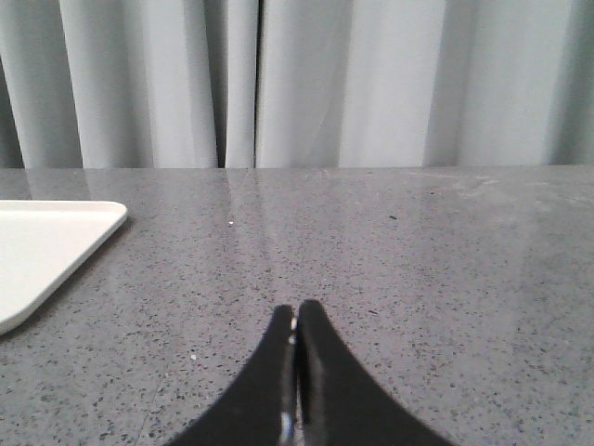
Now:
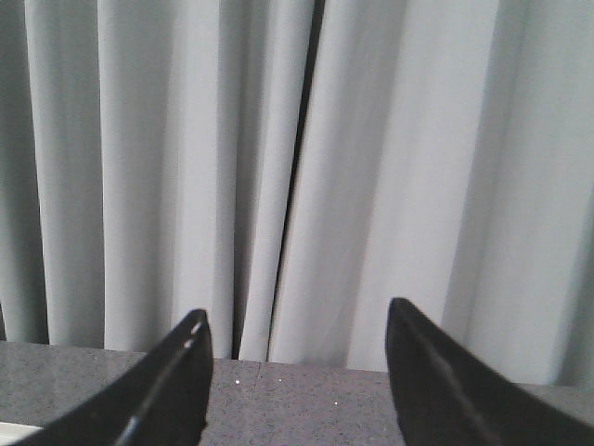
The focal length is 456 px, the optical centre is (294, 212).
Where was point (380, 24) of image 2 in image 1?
out of view
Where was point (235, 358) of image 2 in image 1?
[221, 166]
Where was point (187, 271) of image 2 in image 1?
[159, 75]
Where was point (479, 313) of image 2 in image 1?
[471, 103]
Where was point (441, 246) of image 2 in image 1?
[429, 15]
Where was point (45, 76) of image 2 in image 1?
out of view
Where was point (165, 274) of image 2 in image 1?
[138, 87]
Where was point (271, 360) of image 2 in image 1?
[259, 165]
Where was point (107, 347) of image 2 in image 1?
[87, 169]
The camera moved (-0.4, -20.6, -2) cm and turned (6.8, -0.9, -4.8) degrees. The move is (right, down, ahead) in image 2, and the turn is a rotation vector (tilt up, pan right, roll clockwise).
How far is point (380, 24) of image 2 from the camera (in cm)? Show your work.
Same point in image 1: out of view, so can't triangulate
Depth ≈ 57.7 cm
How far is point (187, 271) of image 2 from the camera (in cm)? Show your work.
Same point in image 1: (159, 75)
Lens distortion: small
With the camera's turn undone = (159, 75) rotated by (-6.8, 0.9, 4.8) degrees = (180, 123)
Disparity in y = 123 − 271 = -148 px
Pixels from centre = 123 − 212 = -89 px
Depth = (focal length × move down − pixels from centre × move ahead) ÷ disparity = (456 × (-20.6) − (-89) × (-2)) ÷ (-148) = (-9393.6 − 178) ÷ (-148) = -9571.6 ÷ (-148) = 64.7 cm
